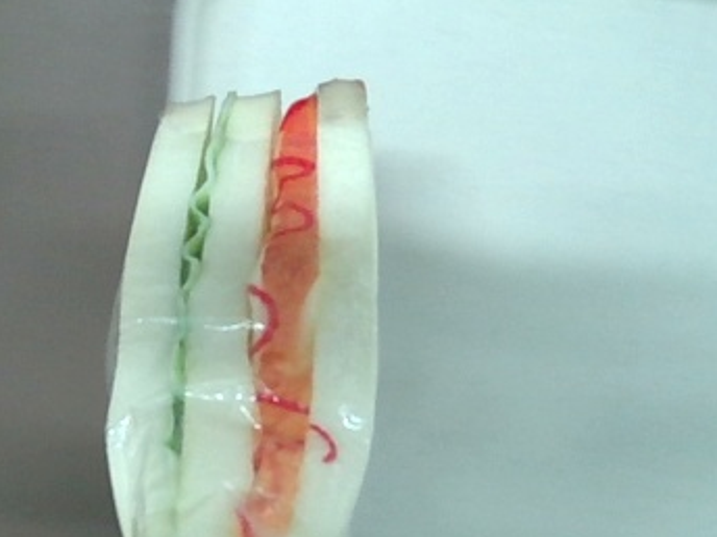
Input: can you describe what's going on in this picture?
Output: a sandwich with three pale slices stands upright, with its layered side facing the camera. there's a thin green filling between two of the slices and an orange-red one with red squiggles between the others. behind it is a plain whitish surface, with a darker grey area on the left.
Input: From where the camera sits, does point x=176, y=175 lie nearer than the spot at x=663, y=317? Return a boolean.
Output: true
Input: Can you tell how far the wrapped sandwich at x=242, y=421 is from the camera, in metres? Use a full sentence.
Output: The camera is separated from the wrapped sandwich at x=242, y=421 by 0.137 m.
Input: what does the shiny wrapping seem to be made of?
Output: clear plastic
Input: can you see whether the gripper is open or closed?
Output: no, the gripper isn't in view
